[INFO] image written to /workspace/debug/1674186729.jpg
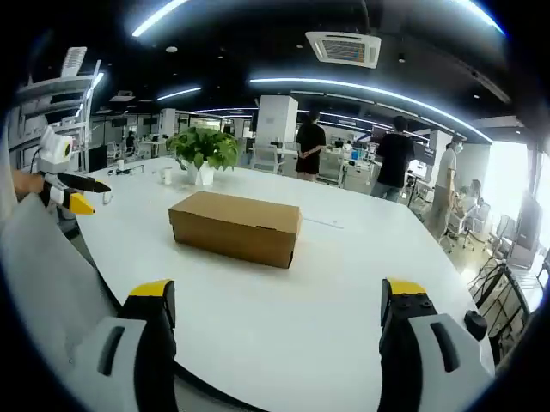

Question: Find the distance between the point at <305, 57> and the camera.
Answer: 2546 mm

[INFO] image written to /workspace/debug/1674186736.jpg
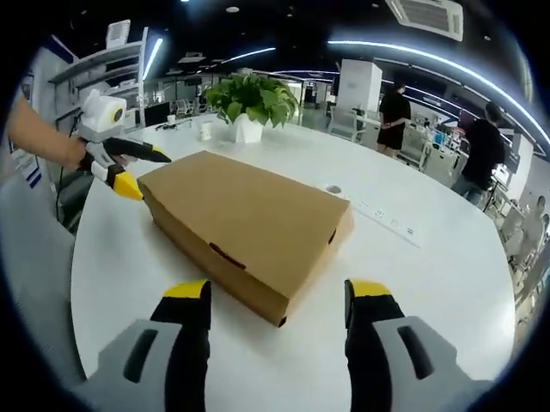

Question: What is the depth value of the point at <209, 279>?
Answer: 210 mm

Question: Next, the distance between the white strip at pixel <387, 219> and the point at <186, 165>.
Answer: 409 mm

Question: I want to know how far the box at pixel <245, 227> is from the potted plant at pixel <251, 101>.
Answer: 570 mm

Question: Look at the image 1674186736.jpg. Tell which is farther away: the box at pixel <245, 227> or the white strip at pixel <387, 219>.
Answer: the white strip

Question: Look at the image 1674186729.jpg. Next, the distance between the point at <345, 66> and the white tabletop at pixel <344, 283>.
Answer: 3783 mm

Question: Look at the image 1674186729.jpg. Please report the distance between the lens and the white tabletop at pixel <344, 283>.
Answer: 339 mm

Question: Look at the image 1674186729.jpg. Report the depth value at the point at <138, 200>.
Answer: 597 mm

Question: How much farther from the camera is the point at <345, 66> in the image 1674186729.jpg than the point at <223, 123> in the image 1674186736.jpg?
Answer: 1425 mm

